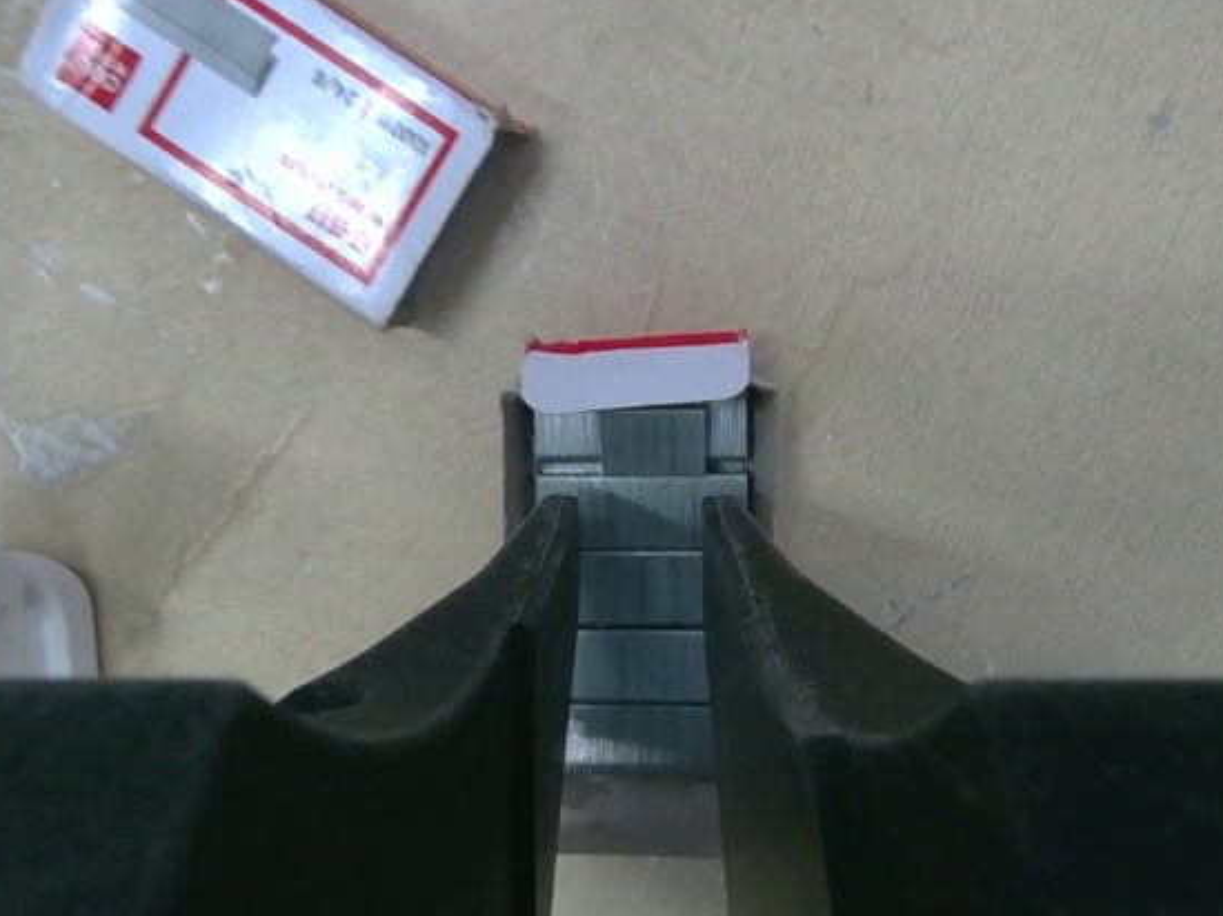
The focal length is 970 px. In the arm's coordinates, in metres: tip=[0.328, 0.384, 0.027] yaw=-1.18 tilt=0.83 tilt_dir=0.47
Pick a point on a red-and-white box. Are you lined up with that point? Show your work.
Red-and-white box: at (203, 61)
Spot straight below the gripper: (641, 510)
Offset right in the picture ≈ -0.066 m
Offset up in the picture ≈ 0.069 m
Picture right, in the arm's axes = (cos(yaw), sin(yaw)) = (cos(-1.18), sin(-1.18)) = (0.381, -0.925)
Picture up, in the arm's axes = (-sin(yaw), cos(yaw)) = (0.925, 0.381)
Move = offset right × picture right + offset up × picture up = -0.066 × (0.381, -0.925) + 0.069 × (0.925, 0.381) = (0.039, 0.087) m
Goal = tip + move = (0.328, 0.384) + (0.039, 0.087) = (0.367, 0.471) m
Distance to move = √(0.039² + 0.087²) = 0.095 m
Lined up (within 0.02 m)? 0.095 ≥ 0.02, so no
